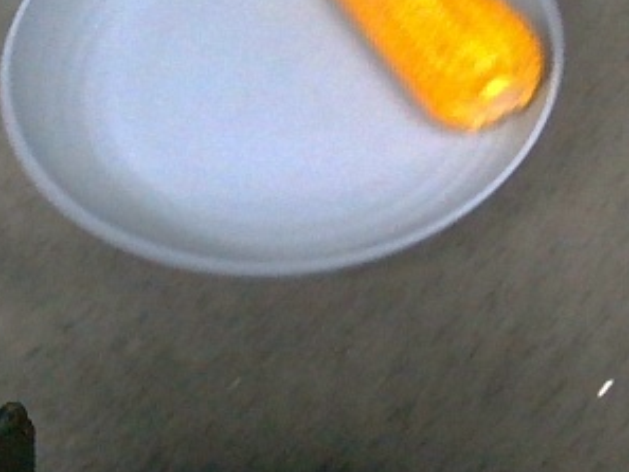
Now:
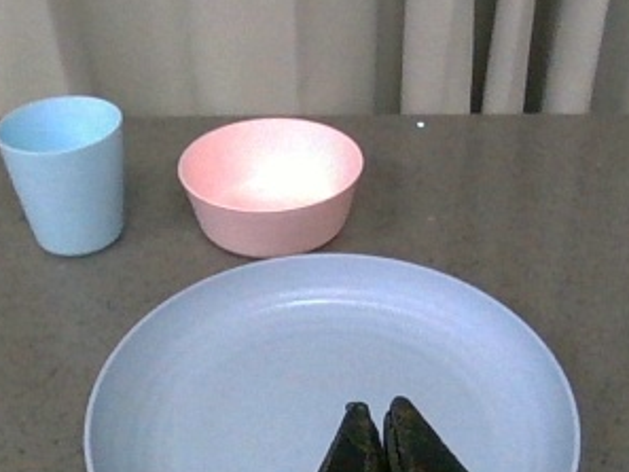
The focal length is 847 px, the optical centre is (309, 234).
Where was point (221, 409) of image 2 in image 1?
[162, 50]
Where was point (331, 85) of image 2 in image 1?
out of view
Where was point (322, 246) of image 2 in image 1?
out of view
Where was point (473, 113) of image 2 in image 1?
out of view
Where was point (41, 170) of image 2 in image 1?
out of view
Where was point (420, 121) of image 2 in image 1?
out of view
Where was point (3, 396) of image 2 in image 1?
out of view
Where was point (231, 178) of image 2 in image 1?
out of view
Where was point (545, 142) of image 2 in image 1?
out of view
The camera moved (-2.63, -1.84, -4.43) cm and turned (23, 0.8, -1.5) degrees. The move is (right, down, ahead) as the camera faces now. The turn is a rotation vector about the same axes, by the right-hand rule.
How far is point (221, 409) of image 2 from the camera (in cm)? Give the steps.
Same point in image 1: (162, 50)
Lens distortion: small
Corrected for the turn = (162, 50) rotated by (-23, -0.8, 1.5) degrees = (151, 391)
Parallax in x = 151 − 221 = -70 px
Pixels from centre = 151 − 309 = -158 px
Depth = (focal length × move right − pixels from centre × move ahead) / parallax = (847 × (-2.63) − (-158) × (-4.43)) / (-70) = (-2227.61 − 699.94) / (-70) = -2927.55 / (-70) = 41.8 cm
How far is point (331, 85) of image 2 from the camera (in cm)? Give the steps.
Same point in image 1: out of view, so can't triangulate
Estimated depth ≈ 71.0 cm
